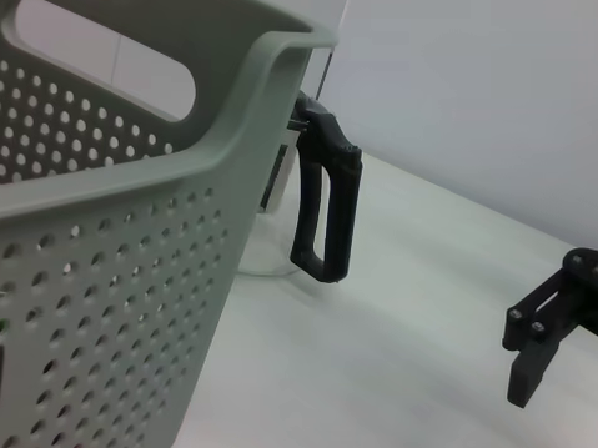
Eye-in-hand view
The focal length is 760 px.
the point at (351, 155) observed depth: 46.9 centimetres
deeper object, the point at (313, 377) vs the point at (135, 416): the point at (313, 377)
the point at (39, 200) to the point at (320, 211) straight line: 39.2 centimetres
nearer to lens (the point at (39, 200) / the point at (320, 211)): the point at (39, 200)
